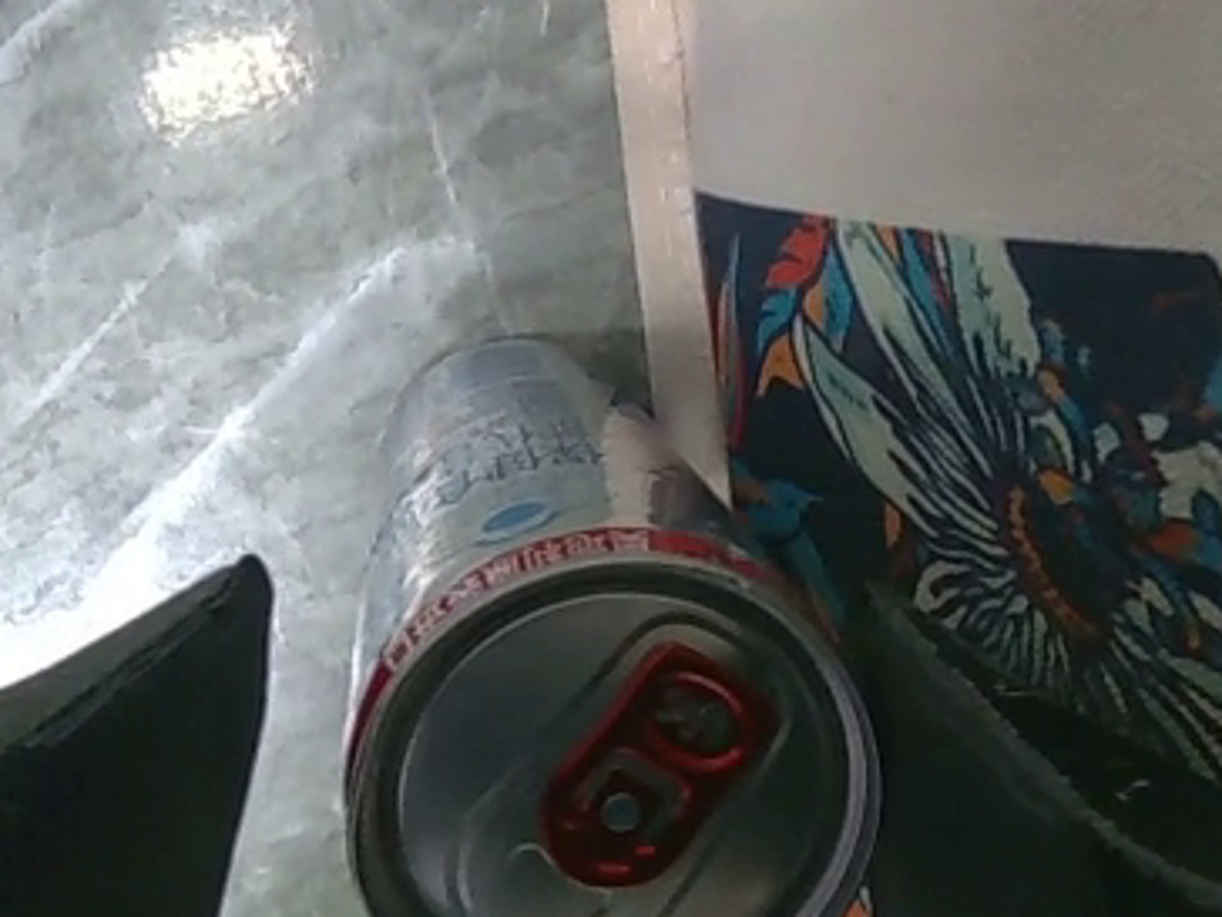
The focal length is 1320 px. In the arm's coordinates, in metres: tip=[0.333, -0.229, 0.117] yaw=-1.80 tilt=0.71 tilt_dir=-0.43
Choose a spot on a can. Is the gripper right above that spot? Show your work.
Can: pixel (612, 747)
Where the gripper would land: (551, 607)
Gap right in the image ≈ 0.002 m
Gap up in the image ≈ -0.004 m
Image right, in the arm's axes = (cos(yaw), sin(yaw)) = (cos(-1.80), sin(-1.80)) = (-0.227, -0.974)
Image up, in the arm's axes = (-sin(yaw), cos(yaw)) = (0.974, -0.227)
Move = gap right * image right + gap up * image up = 0.002 * (-0.227, -0.974) + (-0.004) * (0.974, -0.227) = (-0.004, -0.001) m
Target = tip + move = (0.333, -0.229) + (-0.004, -0.001) = (0.329, -0.230) m
Distance to move = sqrt((-0.004)^2 + (-0.001)^2) = 0.004 m
Lined up (within 0.02 m)? 0.004 < 0.02, so yes
